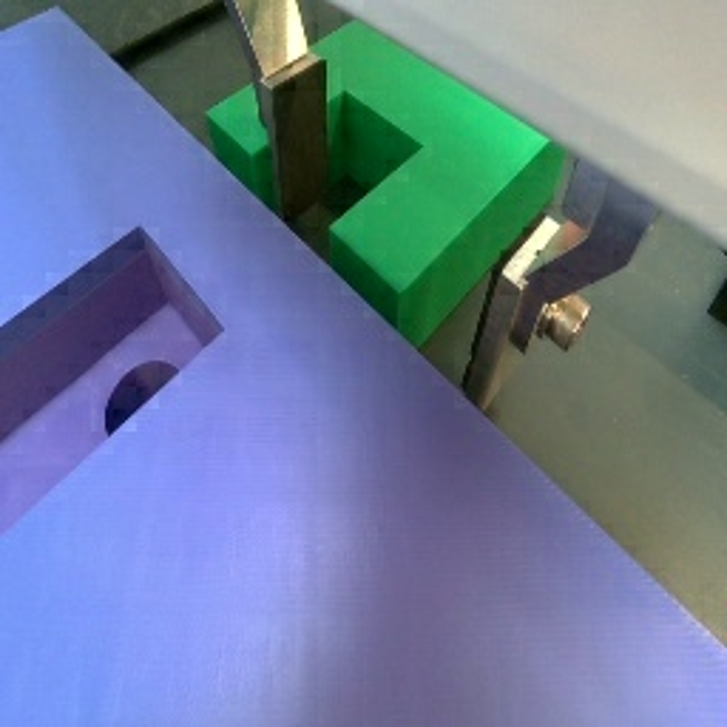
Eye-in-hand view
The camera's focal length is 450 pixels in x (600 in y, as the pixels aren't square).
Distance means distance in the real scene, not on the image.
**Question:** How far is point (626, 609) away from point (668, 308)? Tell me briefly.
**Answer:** roughly 5 in

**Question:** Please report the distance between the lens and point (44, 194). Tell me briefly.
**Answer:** The camera is 4 in from point (44, 194).

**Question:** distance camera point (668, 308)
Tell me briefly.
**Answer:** The camera is 6 in from point (668, 308).

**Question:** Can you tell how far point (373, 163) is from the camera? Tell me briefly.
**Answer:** Close to 7 in.

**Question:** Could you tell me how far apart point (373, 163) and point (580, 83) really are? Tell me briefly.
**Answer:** I'd say 5 in.

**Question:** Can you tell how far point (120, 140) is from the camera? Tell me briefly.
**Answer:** That's 5 in.

